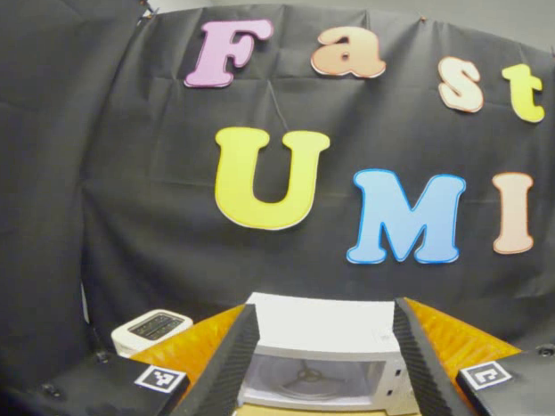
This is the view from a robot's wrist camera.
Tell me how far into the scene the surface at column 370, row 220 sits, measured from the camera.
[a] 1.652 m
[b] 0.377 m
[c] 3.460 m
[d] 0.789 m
[d]
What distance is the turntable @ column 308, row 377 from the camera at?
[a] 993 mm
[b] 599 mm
[b]
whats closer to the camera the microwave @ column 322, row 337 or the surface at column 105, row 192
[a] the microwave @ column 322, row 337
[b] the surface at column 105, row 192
[a]
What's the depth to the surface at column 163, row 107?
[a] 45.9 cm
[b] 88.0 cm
[b]
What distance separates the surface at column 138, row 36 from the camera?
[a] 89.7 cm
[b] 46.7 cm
[a]
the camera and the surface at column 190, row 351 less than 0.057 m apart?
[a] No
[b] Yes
[a]
